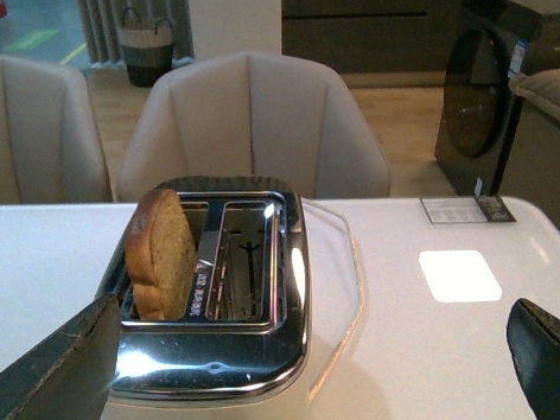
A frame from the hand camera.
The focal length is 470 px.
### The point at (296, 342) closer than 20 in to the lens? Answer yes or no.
yes

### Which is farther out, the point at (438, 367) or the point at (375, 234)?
The point at (375, 234) sits farther back.

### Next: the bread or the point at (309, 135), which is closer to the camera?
I'd say the bread.

